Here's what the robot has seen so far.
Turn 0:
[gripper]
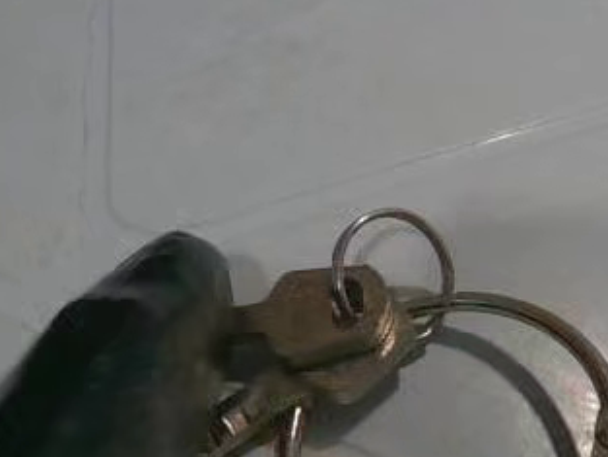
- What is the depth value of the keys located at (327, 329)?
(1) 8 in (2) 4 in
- 2
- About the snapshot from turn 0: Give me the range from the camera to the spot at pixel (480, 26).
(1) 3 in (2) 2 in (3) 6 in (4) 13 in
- 3
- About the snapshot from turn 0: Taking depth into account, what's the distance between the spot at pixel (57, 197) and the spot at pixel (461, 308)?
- 3 in
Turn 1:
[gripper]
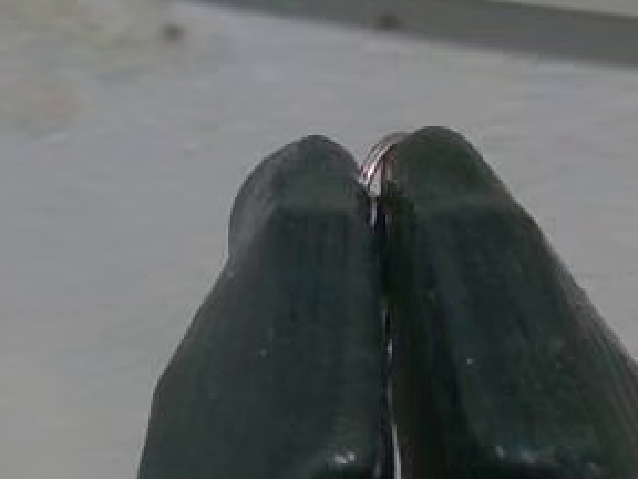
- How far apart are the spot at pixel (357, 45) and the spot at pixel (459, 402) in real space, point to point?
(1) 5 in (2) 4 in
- 1
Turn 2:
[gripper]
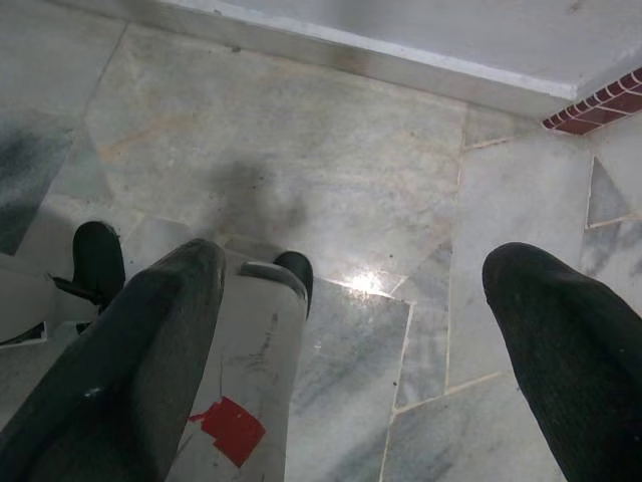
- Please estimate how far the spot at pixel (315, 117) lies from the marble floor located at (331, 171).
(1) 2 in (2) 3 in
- 2
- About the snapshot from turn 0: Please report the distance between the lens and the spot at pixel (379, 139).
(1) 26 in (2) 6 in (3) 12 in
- 2
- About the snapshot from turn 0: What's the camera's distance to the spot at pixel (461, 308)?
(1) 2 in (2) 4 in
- 2
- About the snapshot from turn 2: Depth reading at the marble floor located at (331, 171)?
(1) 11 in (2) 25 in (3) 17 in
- 2
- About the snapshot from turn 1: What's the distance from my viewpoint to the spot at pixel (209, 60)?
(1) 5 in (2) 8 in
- 2
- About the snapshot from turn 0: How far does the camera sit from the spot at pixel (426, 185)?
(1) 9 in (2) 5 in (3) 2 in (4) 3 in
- 2
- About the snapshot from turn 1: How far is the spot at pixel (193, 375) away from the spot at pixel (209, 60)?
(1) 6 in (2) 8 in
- 1
